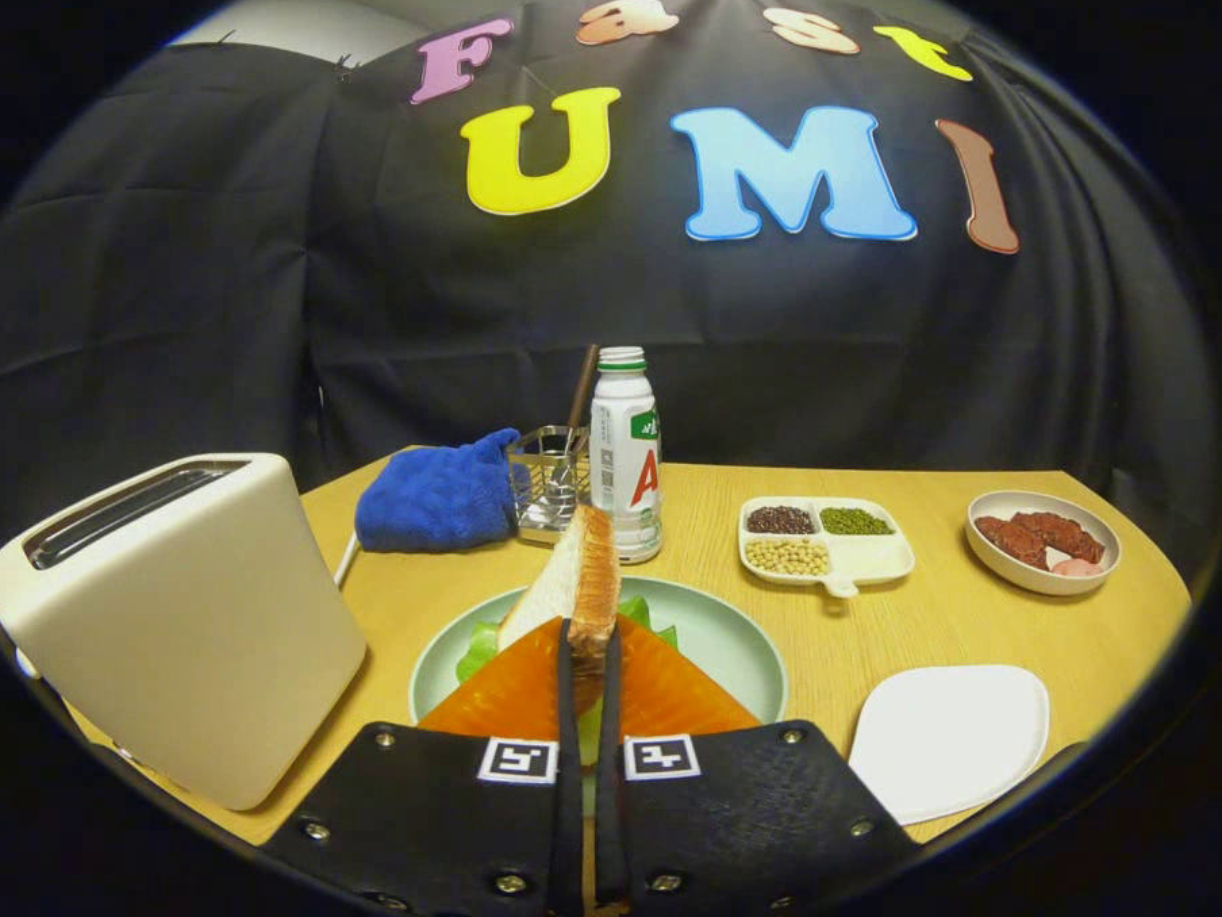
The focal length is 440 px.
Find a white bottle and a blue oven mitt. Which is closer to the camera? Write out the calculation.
White bottle: at (625, 451), depth ≈ 35.7 cm
Blue oven mitt: at (438, 495), depth ≈ 42.1 cm
Comparison: 35.7 < 42.1
Closer: white bottle
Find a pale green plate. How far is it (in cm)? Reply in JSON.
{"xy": [722, 633], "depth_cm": 24.8}
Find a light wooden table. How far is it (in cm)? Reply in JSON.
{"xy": [932, 620], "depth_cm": 23.6}
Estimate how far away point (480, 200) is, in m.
0.664
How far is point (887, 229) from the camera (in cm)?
46.1
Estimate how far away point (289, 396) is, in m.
0.870
